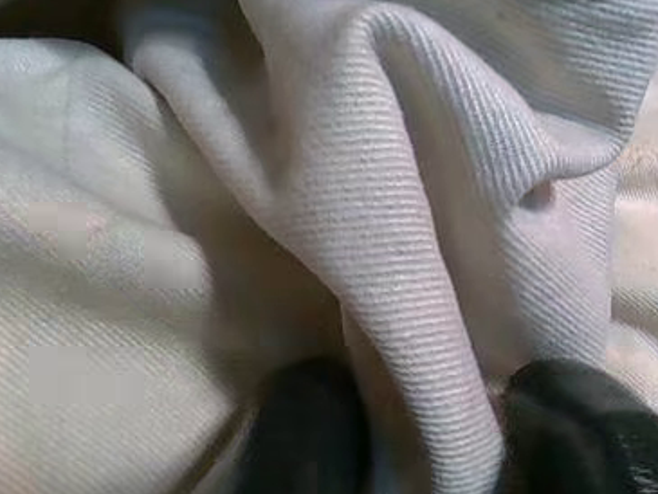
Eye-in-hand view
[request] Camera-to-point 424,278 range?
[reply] 3.3 inches
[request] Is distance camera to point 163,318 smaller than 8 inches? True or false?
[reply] True
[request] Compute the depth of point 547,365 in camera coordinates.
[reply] 3.5 inches
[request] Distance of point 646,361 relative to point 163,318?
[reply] 3.5 inches
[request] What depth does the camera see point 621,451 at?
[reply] 2.7 inches
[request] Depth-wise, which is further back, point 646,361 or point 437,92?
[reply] Point 646,361
